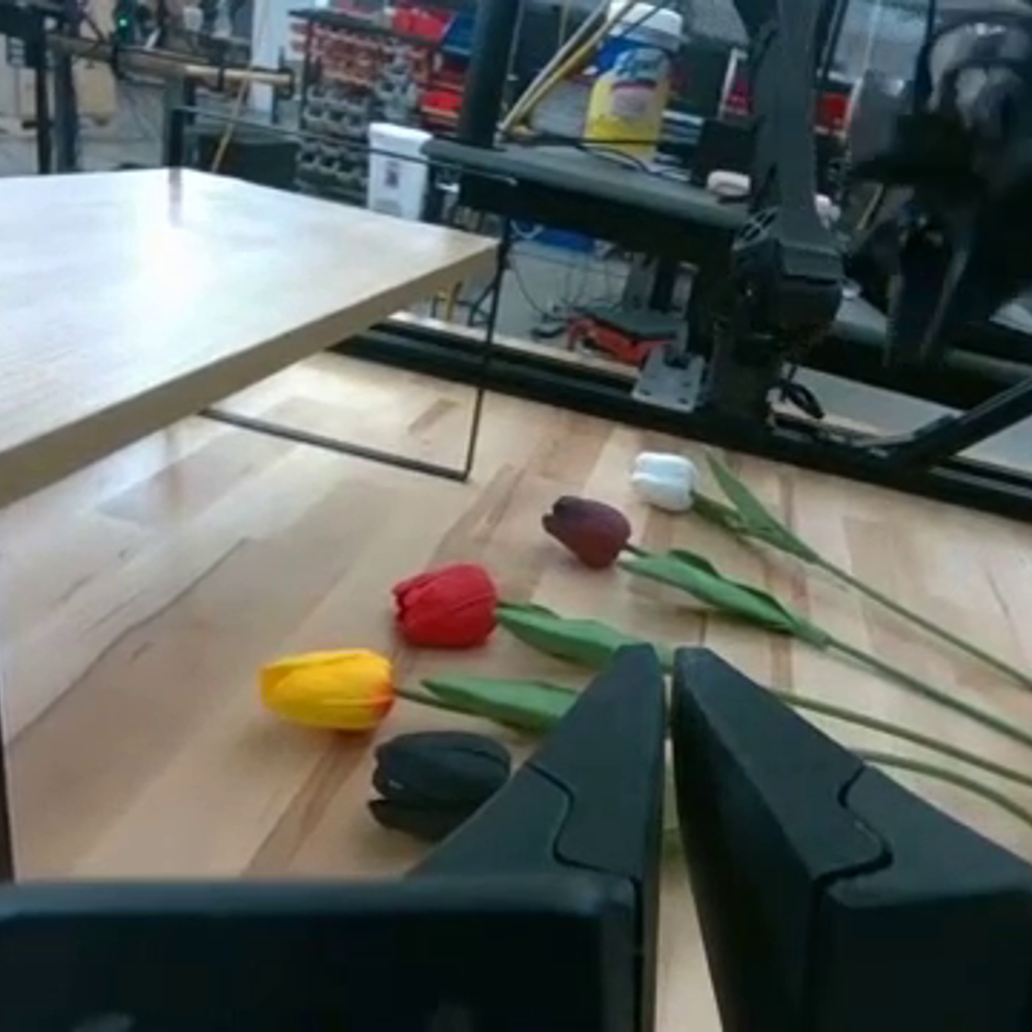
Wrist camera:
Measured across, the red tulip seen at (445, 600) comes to 0.045m.
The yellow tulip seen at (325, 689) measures 0.028m across.
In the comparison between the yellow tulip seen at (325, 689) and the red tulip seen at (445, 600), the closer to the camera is the yellow tulip.
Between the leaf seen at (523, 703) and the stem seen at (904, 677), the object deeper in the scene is the stem.
